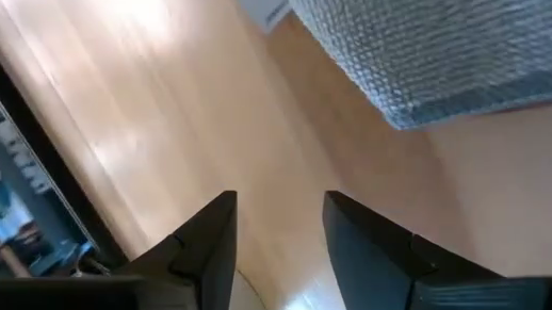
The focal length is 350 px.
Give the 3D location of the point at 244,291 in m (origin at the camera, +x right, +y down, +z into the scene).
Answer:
(-0.021, 0.091, 0.231)

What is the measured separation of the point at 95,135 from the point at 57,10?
9.8cm

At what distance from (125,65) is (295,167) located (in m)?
0.119

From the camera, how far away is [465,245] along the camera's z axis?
124 millimetres

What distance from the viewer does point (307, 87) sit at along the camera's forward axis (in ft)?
0.423

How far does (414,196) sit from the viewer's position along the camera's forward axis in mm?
127

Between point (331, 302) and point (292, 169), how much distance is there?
3.28 inches

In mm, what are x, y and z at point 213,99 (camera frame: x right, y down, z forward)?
(-30, -26, 163)

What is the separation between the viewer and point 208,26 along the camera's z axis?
0.142 m

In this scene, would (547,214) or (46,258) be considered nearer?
(547,214)

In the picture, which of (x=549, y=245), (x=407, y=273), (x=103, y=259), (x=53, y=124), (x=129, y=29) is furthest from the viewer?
(x=103, y=259)

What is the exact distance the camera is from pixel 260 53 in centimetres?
13.3

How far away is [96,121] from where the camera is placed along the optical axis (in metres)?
0.254

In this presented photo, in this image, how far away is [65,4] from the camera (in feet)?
0.651

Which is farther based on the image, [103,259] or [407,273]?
[103,259]

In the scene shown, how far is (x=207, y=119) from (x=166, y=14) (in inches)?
2.08

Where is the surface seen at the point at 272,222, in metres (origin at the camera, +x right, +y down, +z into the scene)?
(-0.002, 0.036, 0.185)

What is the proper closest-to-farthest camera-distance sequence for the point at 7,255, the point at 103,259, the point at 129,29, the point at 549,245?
the point at 549,245 < the point at 129,29 < the point at 103,259 < the point at 7,255

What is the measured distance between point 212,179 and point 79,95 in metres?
0.136

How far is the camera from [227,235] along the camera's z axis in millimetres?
81

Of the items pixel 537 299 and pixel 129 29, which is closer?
pixel 537 299

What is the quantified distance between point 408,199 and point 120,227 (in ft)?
0.999

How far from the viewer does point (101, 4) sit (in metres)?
0.177
